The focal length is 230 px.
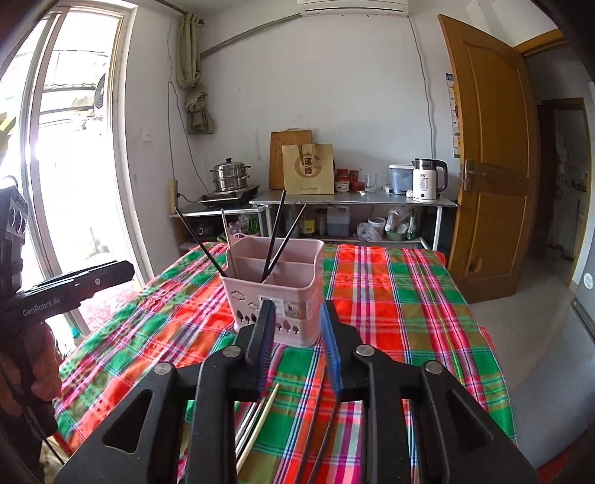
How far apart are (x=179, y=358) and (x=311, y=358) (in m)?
0.21

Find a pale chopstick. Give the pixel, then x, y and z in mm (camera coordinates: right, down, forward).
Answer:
(260,424), at (-42, 206, 210)

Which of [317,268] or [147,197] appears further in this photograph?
[147,197]

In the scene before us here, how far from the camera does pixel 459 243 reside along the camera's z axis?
1125 millimetres

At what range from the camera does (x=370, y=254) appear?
604mm

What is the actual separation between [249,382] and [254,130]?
180.2cm

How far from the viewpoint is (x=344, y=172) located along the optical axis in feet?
4.94

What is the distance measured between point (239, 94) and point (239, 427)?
6.362ft

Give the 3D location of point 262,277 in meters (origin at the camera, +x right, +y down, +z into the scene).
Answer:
(-0.048, 0.040, 0.332)

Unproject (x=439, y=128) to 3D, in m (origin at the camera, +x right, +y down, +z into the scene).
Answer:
(1.041, -0.879, 1.239)

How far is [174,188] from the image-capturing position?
55.02 inches

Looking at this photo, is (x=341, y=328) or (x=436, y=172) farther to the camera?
(x=436, y=172)

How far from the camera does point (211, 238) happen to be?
5.046 ft

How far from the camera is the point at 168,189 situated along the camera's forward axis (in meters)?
1.39

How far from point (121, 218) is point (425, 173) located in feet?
5.98

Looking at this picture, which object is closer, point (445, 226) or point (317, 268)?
point (317, 268)

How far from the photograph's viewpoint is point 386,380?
0.06m

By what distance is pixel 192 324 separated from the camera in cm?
38.3
